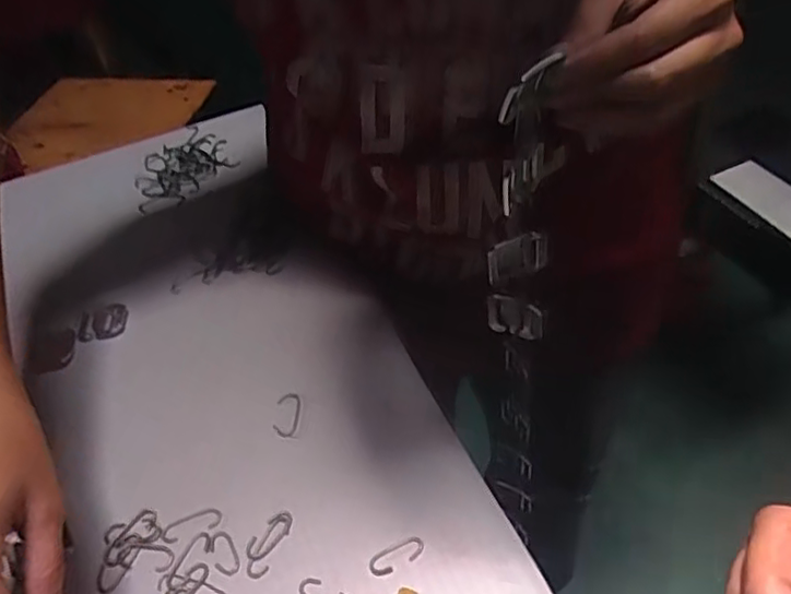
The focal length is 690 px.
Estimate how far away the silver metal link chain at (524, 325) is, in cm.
43.5
